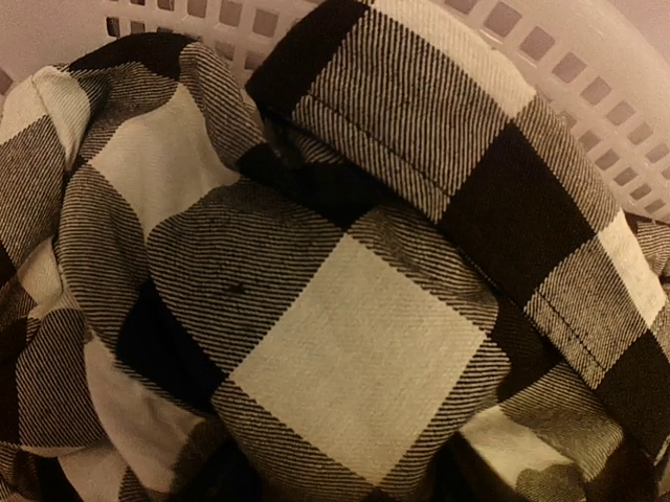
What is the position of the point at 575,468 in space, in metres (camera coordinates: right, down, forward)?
(0.069, 0.062, 0.076)

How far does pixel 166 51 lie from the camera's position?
0.072 metres

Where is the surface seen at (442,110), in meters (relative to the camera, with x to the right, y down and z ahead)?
(0.021, -0.030, 0.066)

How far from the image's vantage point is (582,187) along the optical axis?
0.226 ft

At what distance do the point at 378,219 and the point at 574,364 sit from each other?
2.60 inches

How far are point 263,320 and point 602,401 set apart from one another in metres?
0.098

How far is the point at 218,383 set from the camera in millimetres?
64

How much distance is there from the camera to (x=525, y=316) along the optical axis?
0.247 ft

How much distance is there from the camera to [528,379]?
0.076m

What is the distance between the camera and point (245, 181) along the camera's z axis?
76 mm

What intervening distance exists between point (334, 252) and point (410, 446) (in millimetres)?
44

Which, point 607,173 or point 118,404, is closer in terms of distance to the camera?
point 118,404

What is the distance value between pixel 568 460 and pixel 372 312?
78 millimetres

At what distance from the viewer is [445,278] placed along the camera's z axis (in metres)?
0.072

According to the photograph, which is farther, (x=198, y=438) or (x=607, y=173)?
(x=607, y=173)

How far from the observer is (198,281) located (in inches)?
2.64

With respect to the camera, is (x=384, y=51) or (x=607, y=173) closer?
(x=384, y=51)
